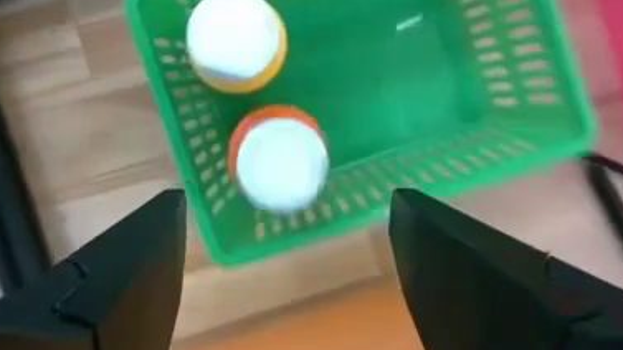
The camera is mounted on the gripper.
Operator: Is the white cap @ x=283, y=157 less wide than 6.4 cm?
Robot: yes
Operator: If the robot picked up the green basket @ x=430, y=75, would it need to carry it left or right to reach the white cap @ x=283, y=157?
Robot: left
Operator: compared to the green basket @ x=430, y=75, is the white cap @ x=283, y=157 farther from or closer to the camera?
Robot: closer
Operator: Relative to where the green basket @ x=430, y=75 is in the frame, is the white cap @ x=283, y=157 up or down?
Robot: down
